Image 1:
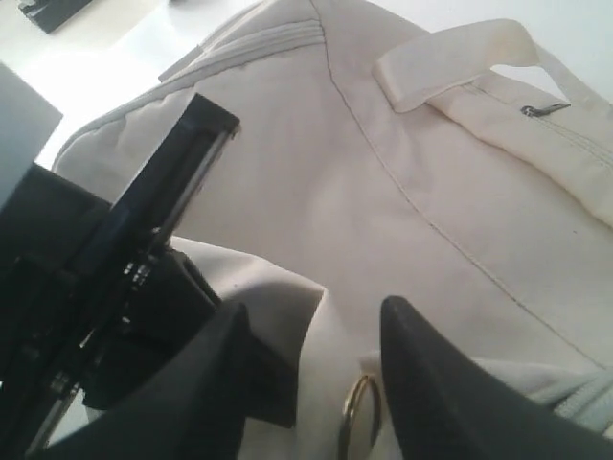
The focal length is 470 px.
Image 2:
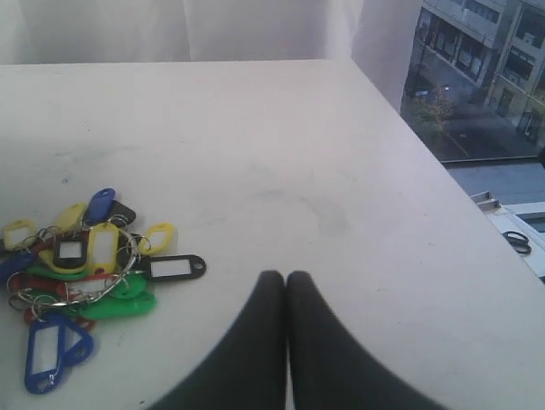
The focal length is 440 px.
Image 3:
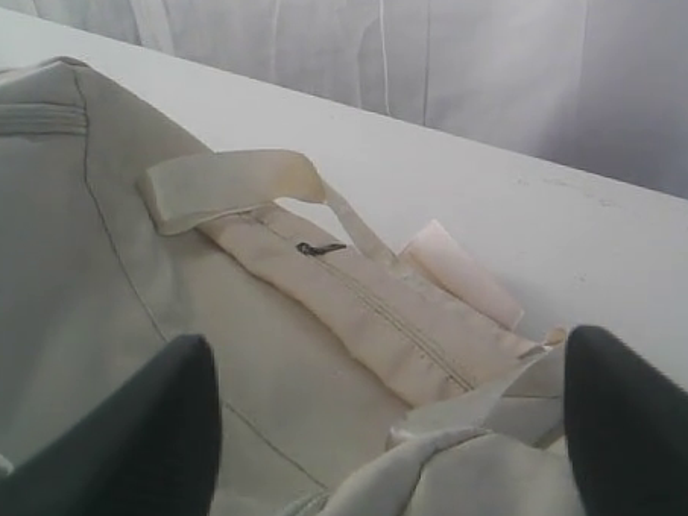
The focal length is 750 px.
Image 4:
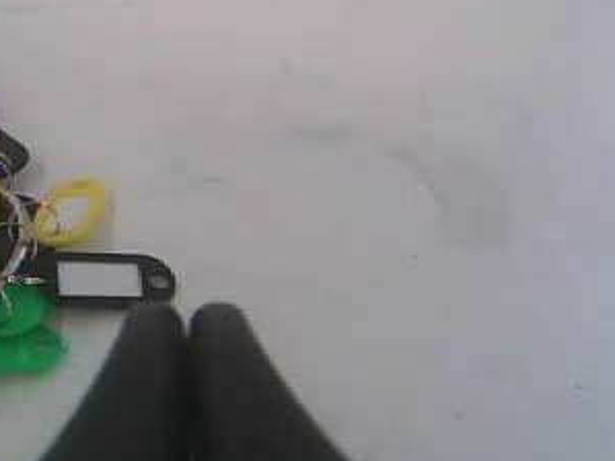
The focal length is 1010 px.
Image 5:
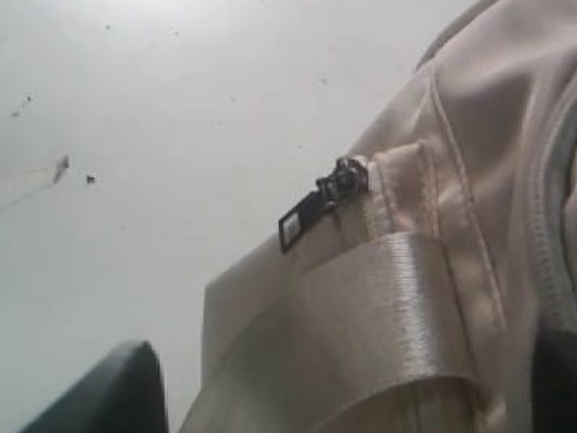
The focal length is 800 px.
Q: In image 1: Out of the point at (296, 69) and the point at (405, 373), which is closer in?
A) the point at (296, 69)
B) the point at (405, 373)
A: B
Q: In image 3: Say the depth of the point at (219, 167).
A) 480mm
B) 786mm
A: A
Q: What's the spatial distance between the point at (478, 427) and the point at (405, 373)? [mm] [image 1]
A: 30mm
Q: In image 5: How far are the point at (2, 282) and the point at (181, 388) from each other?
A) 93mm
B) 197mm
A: A
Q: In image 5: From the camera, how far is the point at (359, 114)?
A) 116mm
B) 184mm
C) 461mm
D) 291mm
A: C
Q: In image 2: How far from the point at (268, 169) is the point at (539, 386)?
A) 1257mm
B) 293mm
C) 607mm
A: B
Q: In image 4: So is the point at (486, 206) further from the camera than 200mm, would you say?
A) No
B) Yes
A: B
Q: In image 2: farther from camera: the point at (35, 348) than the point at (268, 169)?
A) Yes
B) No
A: B
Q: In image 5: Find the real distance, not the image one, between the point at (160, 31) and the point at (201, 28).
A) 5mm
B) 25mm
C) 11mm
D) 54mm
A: B
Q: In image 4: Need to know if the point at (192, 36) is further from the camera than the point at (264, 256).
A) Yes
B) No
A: A
